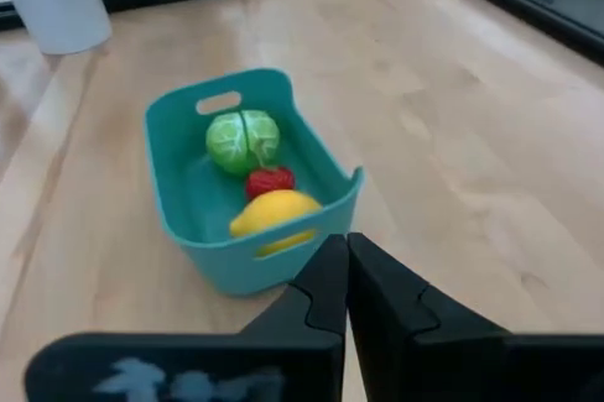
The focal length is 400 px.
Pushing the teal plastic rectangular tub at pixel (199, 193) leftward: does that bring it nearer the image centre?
no
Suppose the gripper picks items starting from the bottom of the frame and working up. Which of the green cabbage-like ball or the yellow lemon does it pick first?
the yellow lemon
